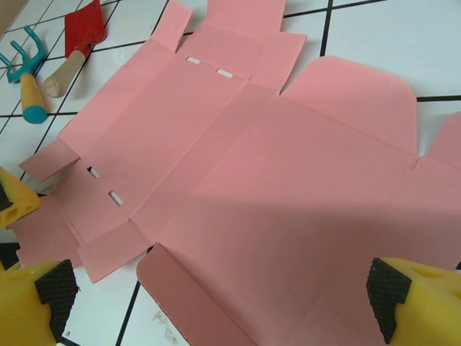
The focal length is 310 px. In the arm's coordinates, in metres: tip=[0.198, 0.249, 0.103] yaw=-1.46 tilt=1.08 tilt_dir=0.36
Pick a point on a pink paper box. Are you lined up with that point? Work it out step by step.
Pink paper box: pixel (266, 195)
Going straight down, the gripper lands at: (291, 310)
Offset right in the image ≈ -0.006 m
Offset up in the image ≈ 0.070 m
Image right, in the arm's axes = (cos(yaw), sin(yaw)) = (cos(-1.46), sin(-1.46)) = (0.111, -0.994)
Image up, in the arm's axes = (-sin(yaw), cos(yaw)) = (0.994, 0.111)
Move = offset right · image right + offset up · image up = -0.006 · (0.111, -0.994) + 0.070 · (0.994, 0.111) = (0.069, 0.014) m
Target = tip + move = (0.198, 0.249) + (0.069, 0.014) = (0.267, 0.263) m
Distance to move = √(0.069² + 0.014²) = 0.070 m
Lined up (within 0.02 m)? 0.070 ≥ 0.02, so no
